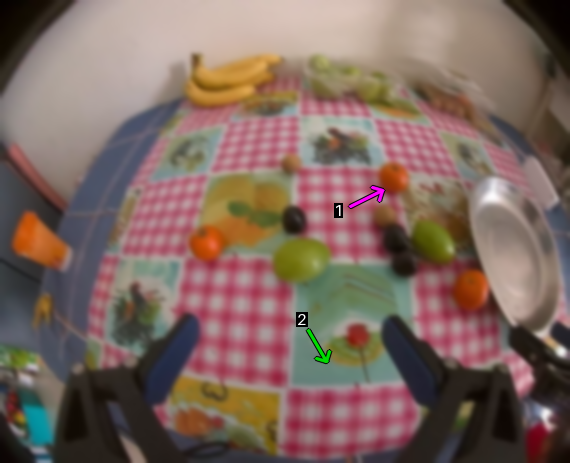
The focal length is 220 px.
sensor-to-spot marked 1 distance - 25 centimetres.
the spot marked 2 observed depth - 18 centimetres.
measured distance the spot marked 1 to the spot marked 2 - 20 centimetres.
